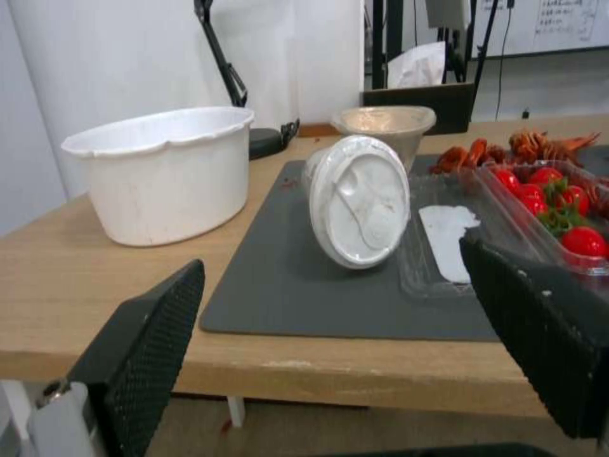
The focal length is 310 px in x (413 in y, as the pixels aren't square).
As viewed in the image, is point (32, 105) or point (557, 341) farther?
point (32, 105)

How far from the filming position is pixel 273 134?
26.44 inches

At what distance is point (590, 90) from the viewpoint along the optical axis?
7.967ft

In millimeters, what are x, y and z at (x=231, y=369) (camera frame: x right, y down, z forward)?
(-48, 70, 208)

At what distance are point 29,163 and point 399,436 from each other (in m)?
1.234

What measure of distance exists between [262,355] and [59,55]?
3.171 feet

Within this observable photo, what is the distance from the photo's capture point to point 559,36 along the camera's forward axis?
2.161 meters

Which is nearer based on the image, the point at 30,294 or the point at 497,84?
the point at 30,294

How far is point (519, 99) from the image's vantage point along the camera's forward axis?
2.496 meters

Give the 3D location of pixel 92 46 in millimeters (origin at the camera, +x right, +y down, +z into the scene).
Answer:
(-554, -364, 805)

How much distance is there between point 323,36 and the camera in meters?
0.701

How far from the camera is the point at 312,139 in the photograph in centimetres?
74.2

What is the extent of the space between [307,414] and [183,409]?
0.465m

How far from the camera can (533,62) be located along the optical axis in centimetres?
239.0

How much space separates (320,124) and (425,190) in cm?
41.7

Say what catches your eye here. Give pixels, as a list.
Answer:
- clear white-lidded cup [359, 200]

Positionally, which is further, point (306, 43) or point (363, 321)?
point (306, 43)

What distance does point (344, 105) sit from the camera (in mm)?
743
